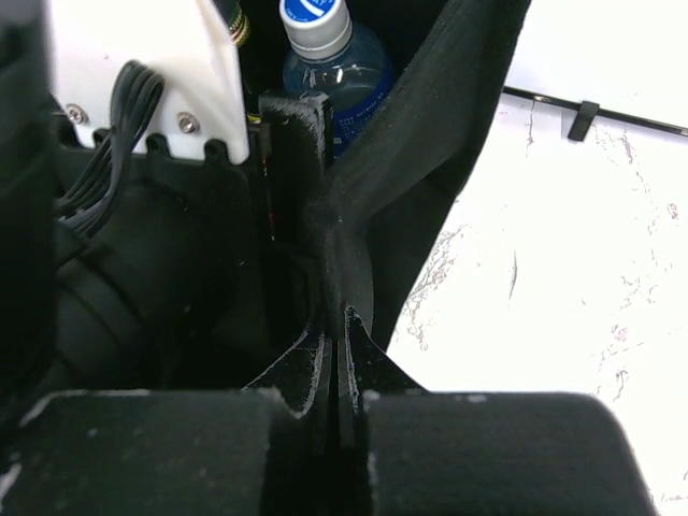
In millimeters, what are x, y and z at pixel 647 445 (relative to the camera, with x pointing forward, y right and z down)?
(293, 215, 132)

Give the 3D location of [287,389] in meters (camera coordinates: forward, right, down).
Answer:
(0.078, -0.010, 0.024)

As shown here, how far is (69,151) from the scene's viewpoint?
130 mm

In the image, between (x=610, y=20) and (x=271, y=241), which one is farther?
(x=610, y=20)

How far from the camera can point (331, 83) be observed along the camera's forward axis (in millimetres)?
220

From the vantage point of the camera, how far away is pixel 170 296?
0.371 ft

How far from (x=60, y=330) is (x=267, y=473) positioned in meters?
0.08

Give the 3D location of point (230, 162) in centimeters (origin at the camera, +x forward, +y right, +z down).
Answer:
(11.6, -3.1, -2.6)

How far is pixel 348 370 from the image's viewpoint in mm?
89

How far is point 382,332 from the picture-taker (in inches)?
13.47

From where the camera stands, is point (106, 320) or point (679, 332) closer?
point (106, 320)

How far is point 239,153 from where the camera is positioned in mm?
115

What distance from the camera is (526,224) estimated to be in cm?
34.8

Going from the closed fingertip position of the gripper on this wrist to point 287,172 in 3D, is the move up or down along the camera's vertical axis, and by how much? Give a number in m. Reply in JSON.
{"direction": "up", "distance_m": 0.048}

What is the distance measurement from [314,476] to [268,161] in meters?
0.10

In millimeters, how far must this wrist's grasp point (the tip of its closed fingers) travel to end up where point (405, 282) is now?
209

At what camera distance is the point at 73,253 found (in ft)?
0.33

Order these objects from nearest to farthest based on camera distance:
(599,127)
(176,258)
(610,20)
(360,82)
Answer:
1. (176,258)
2. (360,82)
3. (610,20)
4. (599,127)

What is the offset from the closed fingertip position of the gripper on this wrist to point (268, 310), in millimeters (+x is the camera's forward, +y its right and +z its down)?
(-10, -22, -4)

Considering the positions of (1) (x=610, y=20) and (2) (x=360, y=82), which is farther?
(1) (x=610, y=20)

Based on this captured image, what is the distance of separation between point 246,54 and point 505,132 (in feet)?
0.78

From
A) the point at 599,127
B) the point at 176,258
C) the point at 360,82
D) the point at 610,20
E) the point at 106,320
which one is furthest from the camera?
the point at 599,127

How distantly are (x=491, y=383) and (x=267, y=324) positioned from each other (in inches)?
9.59

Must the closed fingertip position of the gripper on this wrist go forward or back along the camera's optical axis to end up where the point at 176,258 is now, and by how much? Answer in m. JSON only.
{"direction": "back", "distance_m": 0.032}

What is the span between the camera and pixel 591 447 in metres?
0.03

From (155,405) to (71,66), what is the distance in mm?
115

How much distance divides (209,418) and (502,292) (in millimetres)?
337
